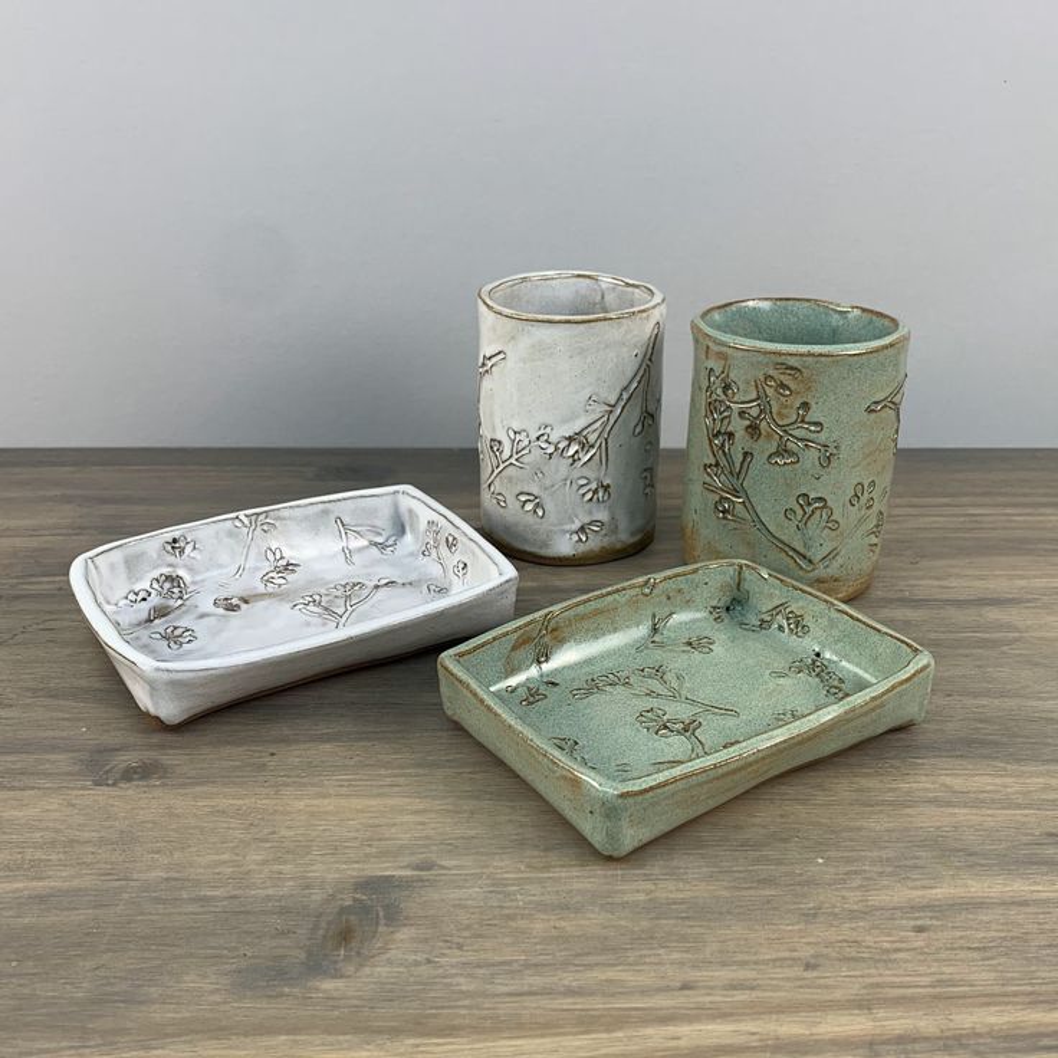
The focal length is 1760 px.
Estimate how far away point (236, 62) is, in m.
0.730
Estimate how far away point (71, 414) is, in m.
0.811
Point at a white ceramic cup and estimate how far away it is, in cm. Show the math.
Location: (569, 413)
Endpoints: (569, 272), (569, 562)
Apparent size = 562 - 272 = 290 px
Real size ≈ 10.1 cm
Depth = focal length · real size / apparent size = 1760 · 10.1 / 290 = 61.3 cm
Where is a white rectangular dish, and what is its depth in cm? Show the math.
Location: (286, 597)
Endpoints: (92, 627), (506, 562)
Apparent size = √((506 - 92)² + (627 - 562)²) = 419 px
Real size ≈ 14.3 cm
Depth = focal length · real size / apparent size = 1760 · 14.3 / 419 = 60.1 cm
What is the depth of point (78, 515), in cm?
67.2
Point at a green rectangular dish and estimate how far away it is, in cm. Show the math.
Location: (680, 695)
Endpoints: (452, 716), (930, 660)
Apparent size = √((930 - 452)² + (716 - 660)²) = 481 px
Real size ≈ 14.9 cm
Depth = focal length · real size / apparent size = 1760 · 14.9 / 481 = 54.5 cm
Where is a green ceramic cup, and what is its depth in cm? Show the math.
Location: (792, 436)
Endpoints: (787, 574), (798, 298)
Apparent size = √((798 - 787)² + (574 - 298)²) = 276 px
Real size ≈ 9.1 cm
Depth = focal length · real size / apparent size = 1760 · 9.1 / 276 = 58.0 cm
